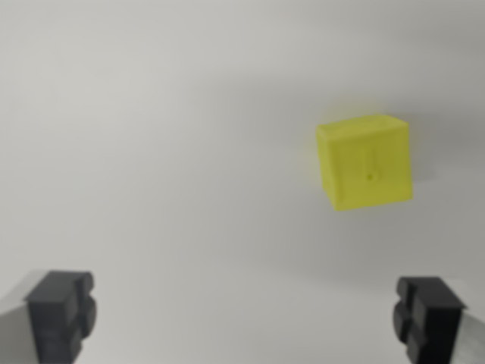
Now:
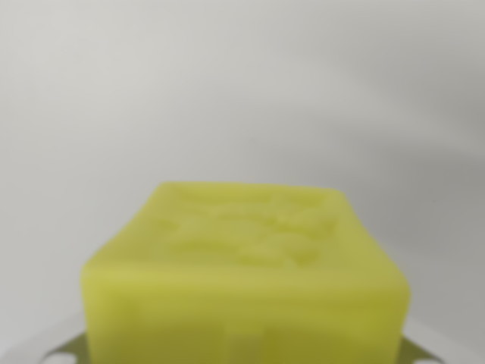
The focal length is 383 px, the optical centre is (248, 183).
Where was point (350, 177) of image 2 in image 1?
[451, 150]
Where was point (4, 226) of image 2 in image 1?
[151, 259]
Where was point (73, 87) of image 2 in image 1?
[192, 128]
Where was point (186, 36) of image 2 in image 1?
[282, 60]
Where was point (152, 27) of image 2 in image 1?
[251, 60]
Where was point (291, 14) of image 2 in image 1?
[372, 18]
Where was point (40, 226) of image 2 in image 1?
[181, 253]
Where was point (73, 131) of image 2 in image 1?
[197, 165]
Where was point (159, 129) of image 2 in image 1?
[270, 147]
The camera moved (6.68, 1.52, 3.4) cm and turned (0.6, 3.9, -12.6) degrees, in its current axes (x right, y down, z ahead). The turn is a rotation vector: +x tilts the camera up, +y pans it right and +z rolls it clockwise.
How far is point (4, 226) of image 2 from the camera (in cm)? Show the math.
Same point in image 1: (151, 259)
Lens distortion: small
Corrected for the turn = (151, 259) rotated by (-0.6, -3.9, 12.6) degrees = (108, 238)
Parallax in x = 108 - 4 = 104 px
Pixels from centre = 108 - 248 = -140 px
Depth = (focal length * move right - pixels from centre * move ahead) / parallax = (383 * 6.68 - (-140) * 3.4) / 104 = (2558.44 - (-476)) / 104 = 3034.44 / 104 = 29.2 cm
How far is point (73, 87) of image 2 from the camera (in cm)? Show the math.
Same point in image 1: (192, 128)
Lens distortion: small
Corrected for the turn = (192, 128) rotated by (-0.6, -3.9, 12.6) degrees = (179, 118)
Parallax in x = 179 - 73 = 106 px
Pixels from centre = 179 - 248 = -69 px
Depth = (focal length * move right - pixels from centre * move ahead) / parallax = (383 * 6.68 - (-69) * 3.4) / 106 = (2558.44 - (-234.6)) / 106 = 2793.04 / 106 = 26.3 cm
